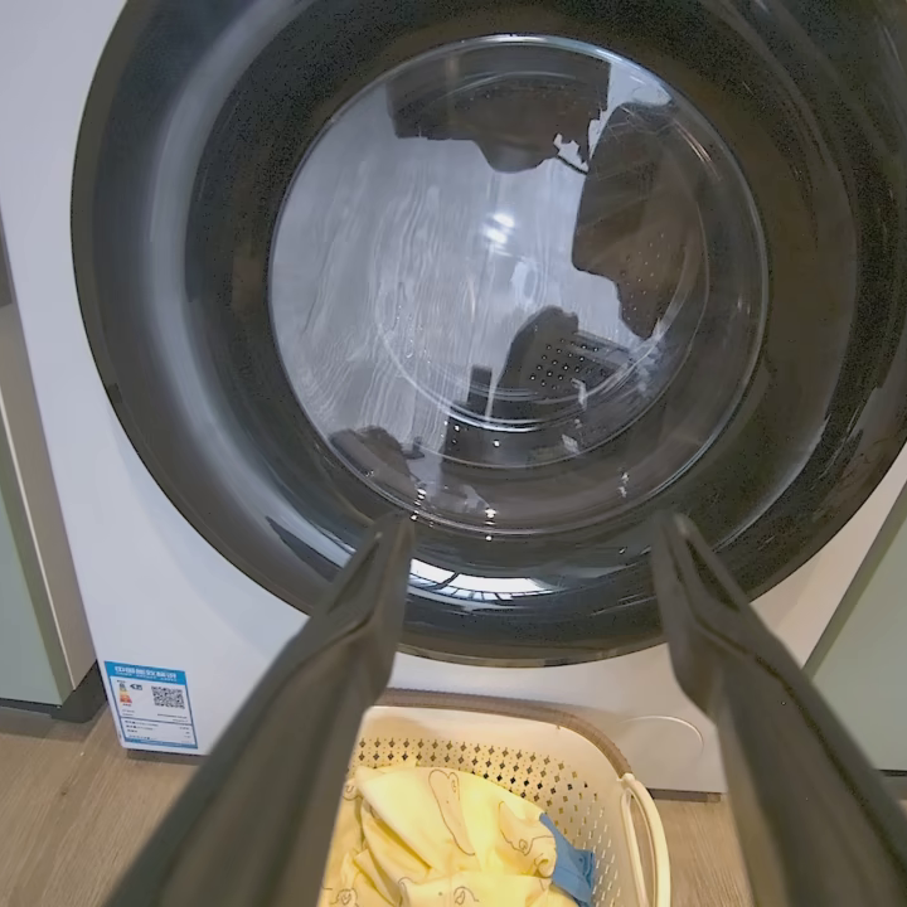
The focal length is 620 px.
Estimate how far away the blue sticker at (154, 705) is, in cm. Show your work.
Actual span ≈ 6.9 cm
Endpoints: (113, 702), (191, 709)
Span in pixels = sqrt((191 - 113)^2 + (709 - 702)^2) = 78 px
Depth = focal length * actual span / span in pixels = 620 * 6.9 / 78 = 54.8 cm
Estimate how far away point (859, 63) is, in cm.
27.6
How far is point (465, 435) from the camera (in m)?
0.414
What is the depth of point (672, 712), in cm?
54.4
